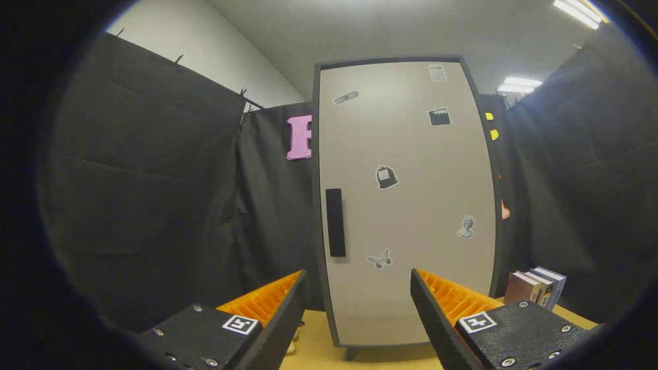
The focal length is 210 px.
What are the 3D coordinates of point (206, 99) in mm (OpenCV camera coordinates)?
(-892, -665, 1218)

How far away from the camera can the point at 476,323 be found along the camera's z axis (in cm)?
5.6

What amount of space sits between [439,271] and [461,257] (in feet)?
0.179

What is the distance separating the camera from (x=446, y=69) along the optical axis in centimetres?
37.6

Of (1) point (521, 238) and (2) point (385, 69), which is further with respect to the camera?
(1) point (521, 238)

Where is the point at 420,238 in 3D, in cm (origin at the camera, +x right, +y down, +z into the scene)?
(17.0, 11.8, 36.8)

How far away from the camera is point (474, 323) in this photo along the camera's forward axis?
57 mm

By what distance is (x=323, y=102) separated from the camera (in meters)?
0.448

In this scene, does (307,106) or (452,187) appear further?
(307,106)

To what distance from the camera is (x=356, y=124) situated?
421 millimetres

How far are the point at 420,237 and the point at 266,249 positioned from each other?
111.3 centimetres

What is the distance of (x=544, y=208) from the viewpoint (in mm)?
618

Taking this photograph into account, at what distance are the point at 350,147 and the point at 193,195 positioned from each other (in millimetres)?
1076

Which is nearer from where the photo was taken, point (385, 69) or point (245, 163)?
point (385, 69)

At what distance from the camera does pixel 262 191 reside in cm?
131.8

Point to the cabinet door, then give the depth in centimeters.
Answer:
(409, 200), 38.0 centimeters

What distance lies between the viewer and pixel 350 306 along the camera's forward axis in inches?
15.15

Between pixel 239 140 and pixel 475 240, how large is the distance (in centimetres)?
150.2
